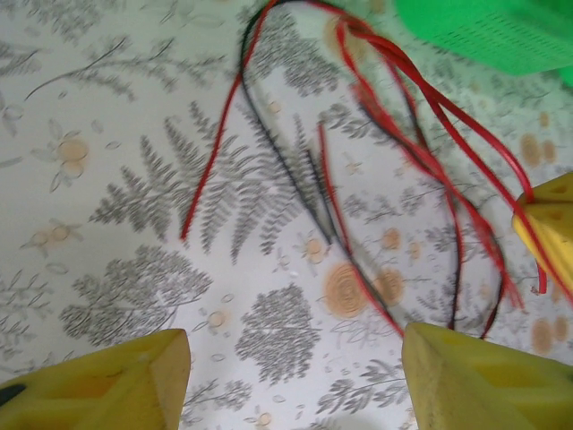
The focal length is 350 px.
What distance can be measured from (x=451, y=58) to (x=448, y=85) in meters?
0.030

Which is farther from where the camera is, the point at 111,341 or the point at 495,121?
the point at 495,121

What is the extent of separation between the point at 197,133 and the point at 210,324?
0.378ft

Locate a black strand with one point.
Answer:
(286, 174)

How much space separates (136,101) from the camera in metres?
0.198

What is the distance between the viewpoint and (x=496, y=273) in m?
0.338

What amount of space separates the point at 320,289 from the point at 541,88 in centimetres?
38.2

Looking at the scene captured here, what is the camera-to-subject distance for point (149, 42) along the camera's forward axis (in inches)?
8.04

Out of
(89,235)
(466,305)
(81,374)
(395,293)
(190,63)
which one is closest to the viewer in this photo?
(81,374)

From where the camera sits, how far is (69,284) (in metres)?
0.175

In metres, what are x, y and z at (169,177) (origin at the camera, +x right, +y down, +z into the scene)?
(-0.070, -0.022, 0.203)

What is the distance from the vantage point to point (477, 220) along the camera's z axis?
0.330 meters

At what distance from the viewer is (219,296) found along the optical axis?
21.1 centimetres

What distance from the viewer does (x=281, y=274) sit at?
0.231 meters

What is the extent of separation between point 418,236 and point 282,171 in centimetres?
13.4

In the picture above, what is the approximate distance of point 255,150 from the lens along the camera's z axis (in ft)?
0.754

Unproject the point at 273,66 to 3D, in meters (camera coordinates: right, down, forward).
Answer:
(-0.011, -0.103, 0.242)

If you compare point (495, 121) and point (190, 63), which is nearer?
point (190, 63)
